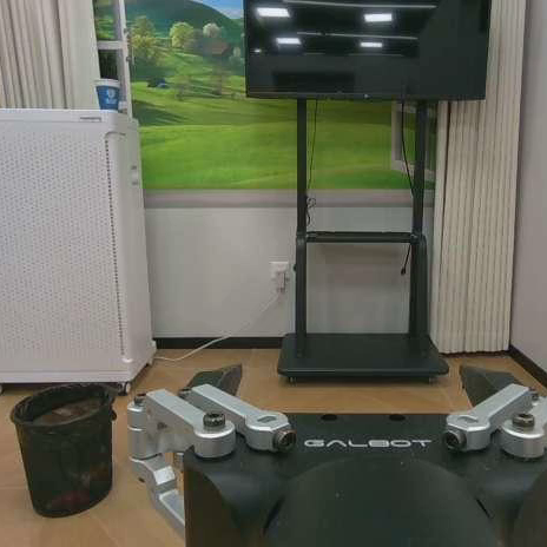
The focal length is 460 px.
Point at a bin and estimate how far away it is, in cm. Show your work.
Position in the image: (64, 447)
Edges: (57, 386), (86, 509)
Span in the image = √((86 - 57)² + (509 - 386)²) = 126 px
Real span ≈ 32.2 cm
Distance from the camera = focal length · real span / span in the image = 460 · 32.2 / 126 = 117.6 cm
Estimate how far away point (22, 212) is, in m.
1.602
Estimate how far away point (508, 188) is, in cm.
203.6
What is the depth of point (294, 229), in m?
2.158
